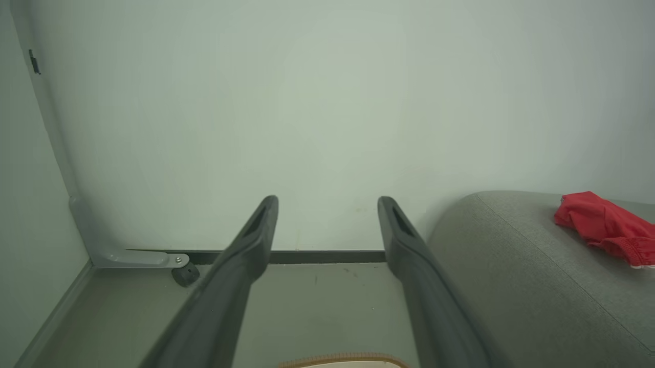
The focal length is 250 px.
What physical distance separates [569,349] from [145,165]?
2.867 feet

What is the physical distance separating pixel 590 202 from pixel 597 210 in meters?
0.03

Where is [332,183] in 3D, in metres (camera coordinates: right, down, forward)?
(0.012, -0.033, 0.633)

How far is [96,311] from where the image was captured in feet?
1.74

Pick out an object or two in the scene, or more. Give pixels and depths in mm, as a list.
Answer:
- seat (511, 266): 506 mm

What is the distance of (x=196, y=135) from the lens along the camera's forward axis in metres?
0.51

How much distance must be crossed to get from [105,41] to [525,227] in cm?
88.6

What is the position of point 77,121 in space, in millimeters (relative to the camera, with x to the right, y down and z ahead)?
(-485, -146, 452)

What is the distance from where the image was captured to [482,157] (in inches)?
26.13

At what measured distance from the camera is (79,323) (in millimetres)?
502

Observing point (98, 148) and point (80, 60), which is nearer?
point (80, 60)

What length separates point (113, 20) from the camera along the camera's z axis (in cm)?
38.4

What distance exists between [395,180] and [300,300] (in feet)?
1.34

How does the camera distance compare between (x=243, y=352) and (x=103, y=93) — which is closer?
(x=103, y=93)

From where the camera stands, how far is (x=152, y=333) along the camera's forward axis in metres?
0.52

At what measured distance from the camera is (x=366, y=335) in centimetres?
61.2

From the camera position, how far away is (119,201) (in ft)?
1.82
